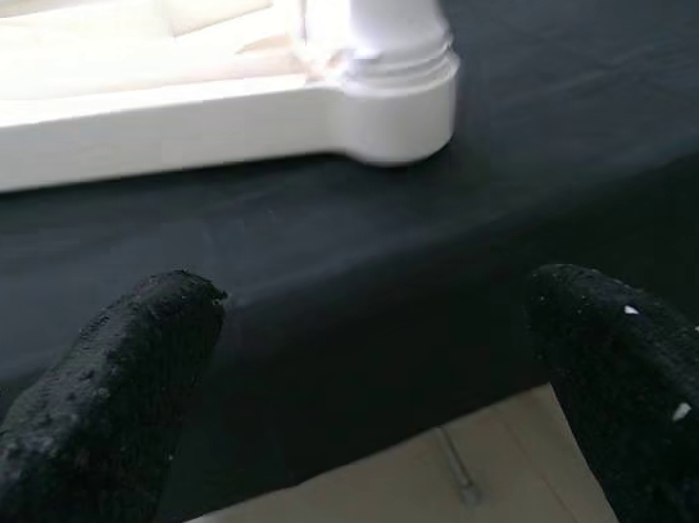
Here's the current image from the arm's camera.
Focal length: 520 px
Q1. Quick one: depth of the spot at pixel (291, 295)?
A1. The spot at pixel (291, 295) sits about 6.5 in away.

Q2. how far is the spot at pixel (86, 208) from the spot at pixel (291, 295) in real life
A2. I get 4.1 in.

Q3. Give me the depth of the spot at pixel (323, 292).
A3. Depth: 6.6 in.

